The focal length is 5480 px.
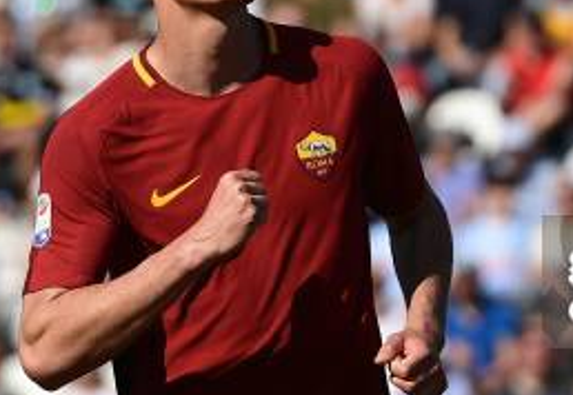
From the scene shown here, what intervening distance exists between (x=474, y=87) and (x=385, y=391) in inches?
673

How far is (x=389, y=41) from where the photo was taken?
28.7 metres

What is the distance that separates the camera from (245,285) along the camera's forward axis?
10.5 m

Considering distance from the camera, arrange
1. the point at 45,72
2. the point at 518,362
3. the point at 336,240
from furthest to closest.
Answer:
the point at 45,72
the point at 518,362
the point at 336,240

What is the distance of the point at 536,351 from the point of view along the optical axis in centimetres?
2452

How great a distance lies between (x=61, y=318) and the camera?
10.2m

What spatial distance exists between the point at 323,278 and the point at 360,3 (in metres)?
18.9

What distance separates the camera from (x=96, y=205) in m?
10.6

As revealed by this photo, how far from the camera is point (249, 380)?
34.6 ft

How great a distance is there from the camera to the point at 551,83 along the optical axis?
27502 mm

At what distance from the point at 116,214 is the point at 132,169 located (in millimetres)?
108

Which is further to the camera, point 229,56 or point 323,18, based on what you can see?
point 323,18

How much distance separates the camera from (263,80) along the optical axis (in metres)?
10.8

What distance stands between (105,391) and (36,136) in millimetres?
2915

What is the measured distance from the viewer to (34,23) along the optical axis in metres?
30.1

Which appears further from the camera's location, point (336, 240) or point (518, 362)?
point (518, 362)

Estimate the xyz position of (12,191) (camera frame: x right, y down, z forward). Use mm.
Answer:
(-1407, -29, 28170)

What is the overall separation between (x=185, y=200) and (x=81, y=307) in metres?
0.55

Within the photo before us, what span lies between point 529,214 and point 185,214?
15642mm

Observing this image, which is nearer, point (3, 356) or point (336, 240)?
point (336, 240)

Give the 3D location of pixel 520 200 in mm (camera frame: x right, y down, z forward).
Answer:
(1124, 16, 26280)

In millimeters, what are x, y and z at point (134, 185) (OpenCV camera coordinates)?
(-295, -24, 10644)

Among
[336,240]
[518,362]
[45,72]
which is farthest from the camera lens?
[45,72]
